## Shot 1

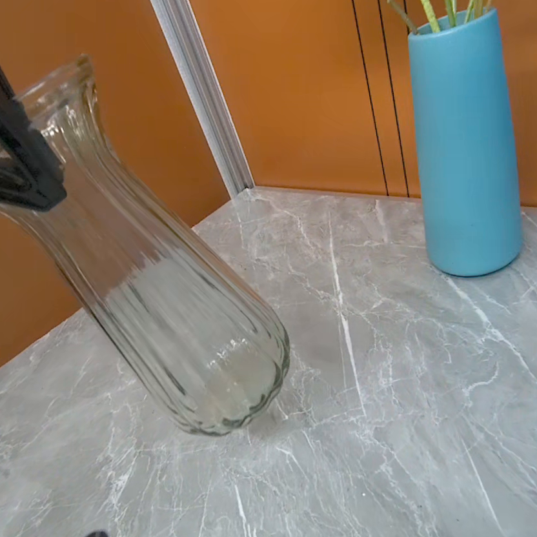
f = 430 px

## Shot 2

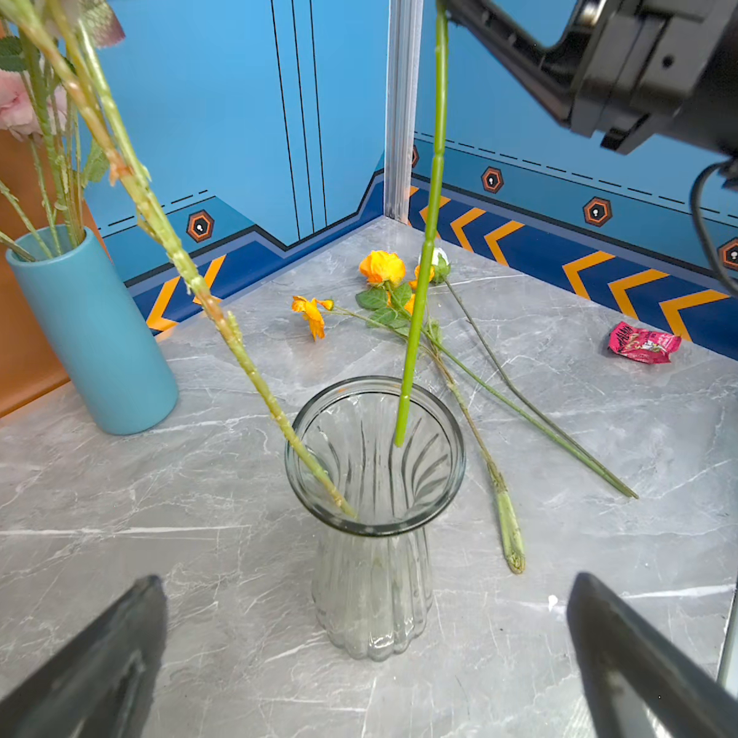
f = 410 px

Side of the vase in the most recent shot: left.
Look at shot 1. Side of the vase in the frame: right.
